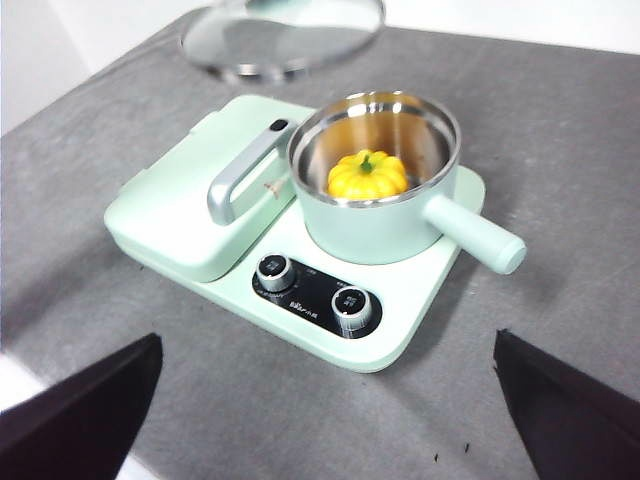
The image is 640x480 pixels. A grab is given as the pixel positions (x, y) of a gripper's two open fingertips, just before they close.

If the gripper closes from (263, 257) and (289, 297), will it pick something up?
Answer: Yes

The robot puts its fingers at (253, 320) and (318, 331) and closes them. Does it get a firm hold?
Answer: No

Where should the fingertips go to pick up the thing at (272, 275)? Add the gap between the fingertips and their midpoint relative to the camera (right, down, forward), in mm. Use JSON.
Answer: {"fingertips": [[256, 255], [291, 303]], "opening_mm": 71, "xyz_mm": [-52, 37, 426]}

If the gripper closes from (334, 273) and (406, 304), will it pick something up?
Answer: No

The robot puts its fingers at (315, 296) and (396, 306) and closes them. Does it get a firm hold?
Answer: Yes

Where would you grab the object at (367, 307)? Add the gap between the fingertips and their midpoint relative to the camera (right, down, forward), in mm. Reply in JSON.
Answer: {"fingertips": [[322, 318], [383, 305]], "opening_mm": 54, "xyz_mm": [21, 63, 389]}

